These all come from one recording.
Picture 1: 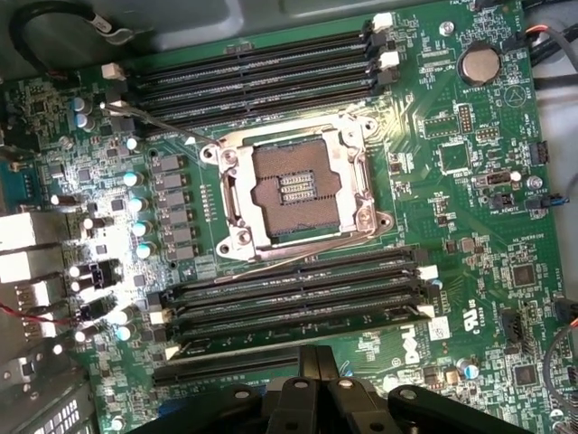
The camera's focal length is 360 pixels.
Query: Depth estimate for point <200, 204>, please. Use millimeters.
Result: 208
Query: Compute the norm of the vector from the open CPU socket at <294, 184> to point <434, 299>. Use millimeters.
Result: 99
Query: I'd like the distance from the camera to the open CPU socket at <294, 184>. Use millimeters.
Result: 205
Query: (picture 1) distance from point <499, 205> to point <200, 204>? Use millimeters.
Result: 171
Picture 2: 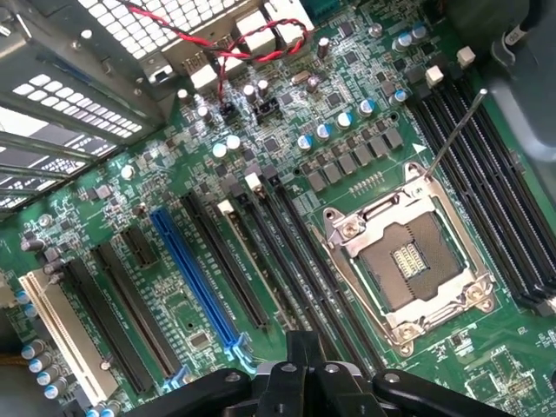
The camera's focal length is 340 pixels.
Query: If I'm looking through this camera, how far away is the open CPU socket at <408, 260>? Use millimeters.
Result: 206
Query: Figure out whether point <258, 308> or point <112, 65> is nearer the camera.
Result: point <112, 65>
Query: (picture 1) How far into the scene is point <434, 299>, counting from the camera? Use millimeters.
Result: 191
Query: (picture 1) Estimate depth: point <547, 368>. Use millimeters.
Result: 202
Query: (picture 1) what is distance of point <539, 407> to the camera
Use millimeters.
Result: 206
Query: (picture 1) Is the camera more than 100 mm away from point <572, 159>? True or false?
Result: True.
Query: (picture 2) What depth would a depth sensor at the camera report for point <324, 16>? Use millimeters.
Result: 202
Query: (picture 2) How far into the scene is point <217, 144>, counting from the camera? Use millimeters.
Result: 198
